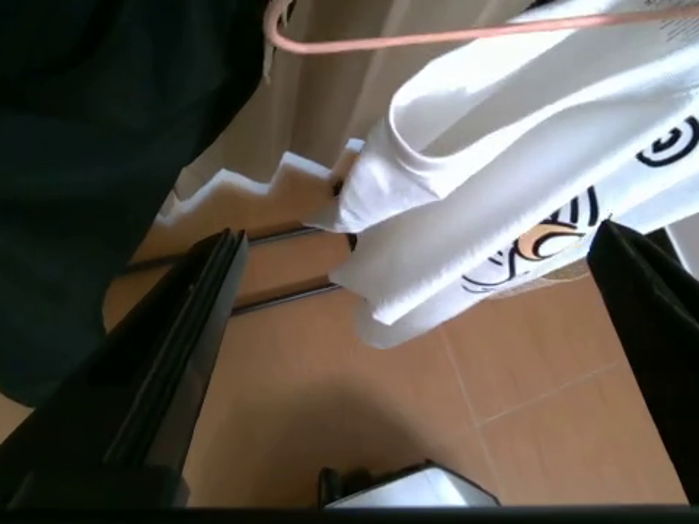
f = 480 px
**Question:** Please identify which of the surface at (318, 249) and the surface at (8, 101) is nearest the camera. Reply in plain English.
**Answer:** The nearer one is the surface at (8, 101).

**Question:** Estimate depth: the surface at (305, 409). A rough figure will do. Reply in plain English.
**Answer:** Approximately 111 centimetres.

**Question:** Along the viewing direction, how far away is the surface at (322, 386)? A rough figure will do. Reply in plain English.
**Answer:** Looks like 113 centimetres.

